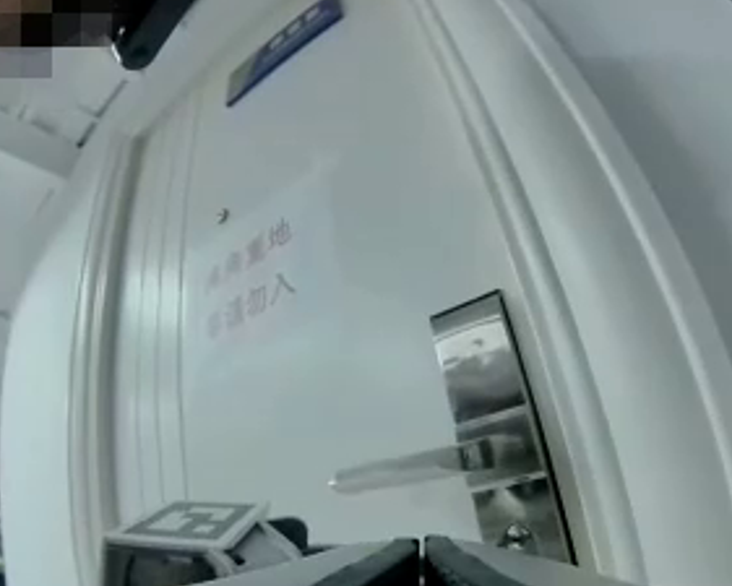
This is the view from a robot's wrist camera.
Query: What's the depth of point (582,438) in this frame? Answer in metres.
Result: 0.221
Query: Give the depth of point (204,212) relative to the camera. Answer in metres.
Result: 0.664
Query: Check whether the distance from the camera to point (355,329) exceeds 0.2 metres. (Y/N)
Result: Y
